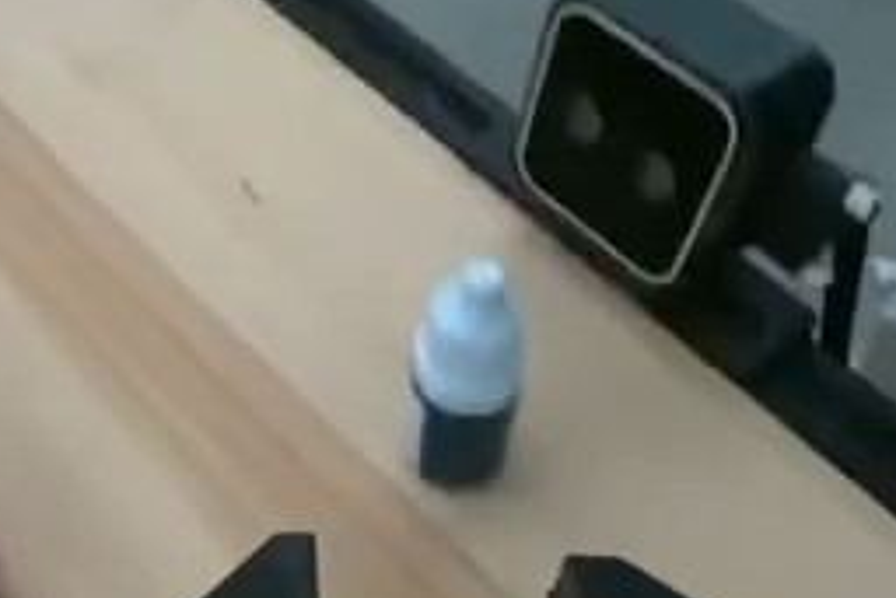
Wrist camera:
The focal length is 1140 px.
the dark bottle distance from viewpoint (mm) ... 178
the dark bottle measured width (mm) ... 18
